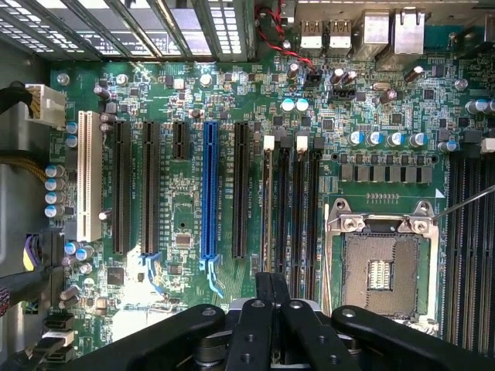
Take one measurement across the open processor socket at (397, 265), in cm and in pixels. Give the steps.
True size ~ 7.7 cm
Edge pixels: (325, 264), (437, 267)
Apparent size = sqrt((437 - 325)**2 + (267 - 264)**2) = 112 px
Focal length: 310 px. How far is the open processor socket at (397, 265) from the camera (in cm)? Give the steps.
Distance from the camera = focal length * true size / apparent size = 310 * 7.7 / 112 = 21.3 cm
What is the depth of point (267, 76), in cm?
20.6
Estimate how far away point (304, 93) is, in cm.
20.5
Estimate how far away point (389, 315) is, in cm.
20.4
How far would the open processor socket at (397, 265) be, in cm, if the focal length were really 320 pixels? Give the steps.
Distance from the camera = focal length * true size / apparent size = 320 * 7.7 / 112 = 22.0 cm
